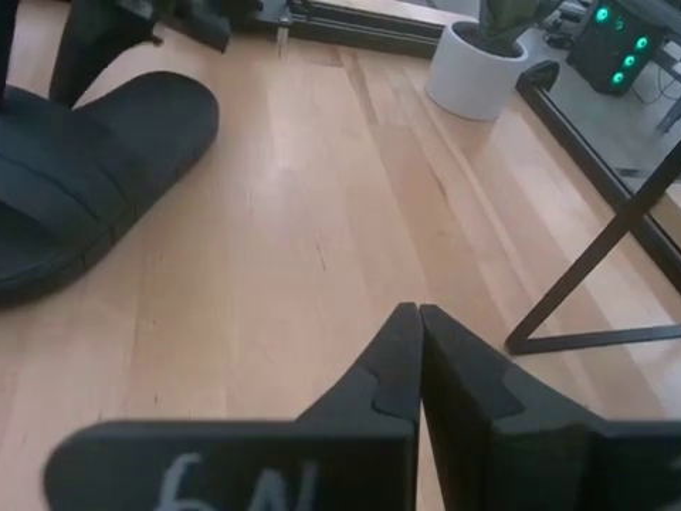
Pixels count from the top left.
Given the surface at column 590, row 476 and the surface at column 327, row 320, return the one closer to the camera.
Answer: the surface at column 590, row 476
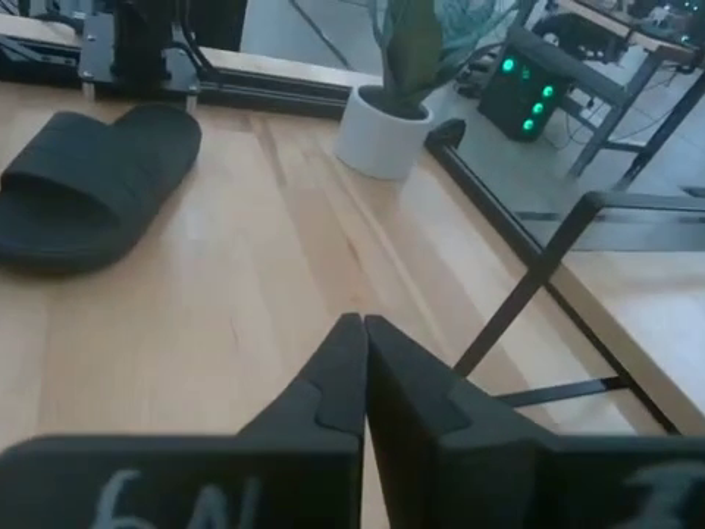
Given the surface at column 702, row 134 and the surface at column 414, row 108, return the one closer to the camera.
Answer: the surface at column 414, row 108
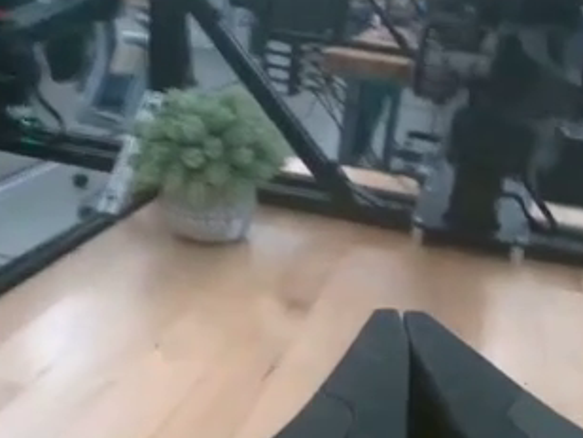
Given the surface at column 354, row 19 and the surface at column 318, row 311, return the one closer to the camera.
Answer: the surface at column 318, row 311
